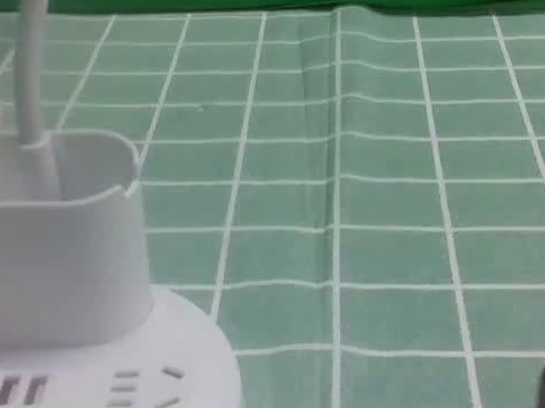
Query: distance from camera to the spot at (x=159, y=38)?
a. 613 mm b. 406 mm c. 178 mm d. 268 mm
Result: a. 613 mm
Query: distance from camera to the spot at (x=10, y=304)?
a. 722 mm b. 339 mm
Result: b. 339 mm
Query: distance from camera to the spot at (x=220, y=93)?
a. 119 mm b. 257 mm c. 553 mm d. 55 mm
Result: c. 553 mm
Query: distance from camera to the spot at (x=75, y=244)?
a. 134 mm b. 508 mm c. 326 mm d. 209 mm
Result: c. 326 mm
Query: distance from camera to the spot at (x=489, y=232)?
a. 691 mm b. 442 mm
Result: b. 442 mm
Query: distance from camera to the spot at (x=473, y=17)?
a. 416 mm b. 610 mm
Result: b. 610 mm
